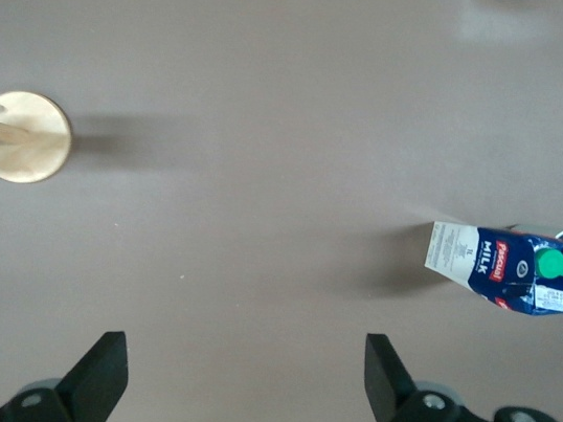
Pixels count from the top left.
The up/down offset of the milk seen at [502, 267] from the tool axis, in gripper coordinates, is 3cm down.
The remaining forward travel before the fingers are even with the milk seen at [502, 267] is 28cm.
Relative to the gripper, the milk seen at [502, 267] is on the right.
